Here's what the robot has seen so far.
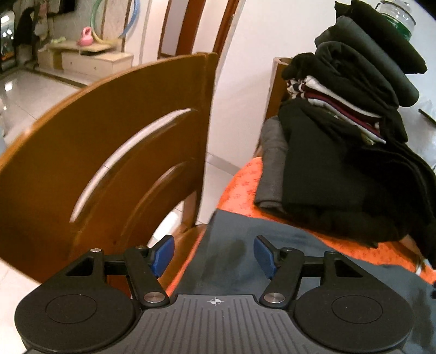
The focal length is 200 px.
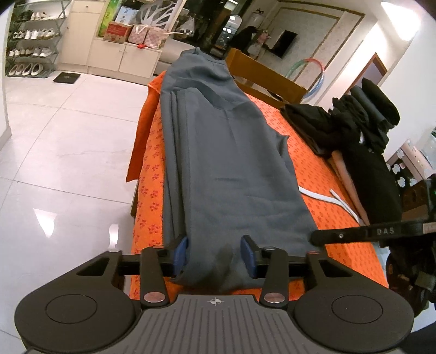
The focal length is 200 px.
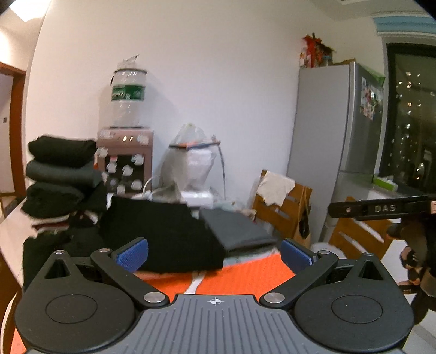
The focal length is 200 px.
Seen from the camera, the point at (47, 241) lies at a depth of 37 cm.
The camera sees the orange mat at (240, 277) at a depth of 53 cm.
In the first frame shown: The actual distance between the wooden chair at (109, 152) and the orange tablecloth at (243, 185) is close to 18 cm.
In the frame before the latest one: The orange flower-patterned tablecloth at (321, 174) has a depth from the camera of 51 cm.
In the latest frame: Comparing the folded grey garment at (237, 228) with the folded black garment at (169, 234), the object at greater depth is the folded grey garment.
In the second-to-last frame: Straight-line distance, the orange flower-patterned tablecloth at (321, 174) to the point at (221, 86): 36 cm.
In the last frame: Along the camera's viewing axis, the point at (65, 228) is 43 cm out.
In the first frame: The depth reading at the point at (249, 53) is 87 cm.
